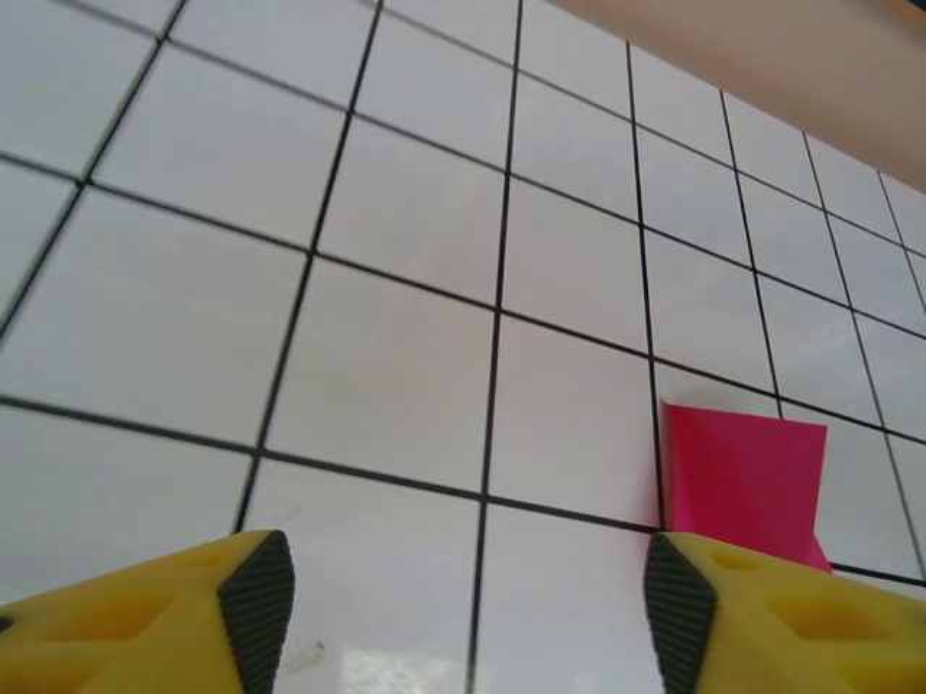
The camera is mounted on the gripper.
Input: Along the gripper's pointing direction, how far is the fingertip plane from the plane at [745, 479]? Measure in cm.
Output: Close to 16.6 cm.
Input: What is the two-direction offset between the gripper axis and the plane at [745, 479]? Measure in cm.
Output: You'd move 14.5 cm right and 11.8 cm down.
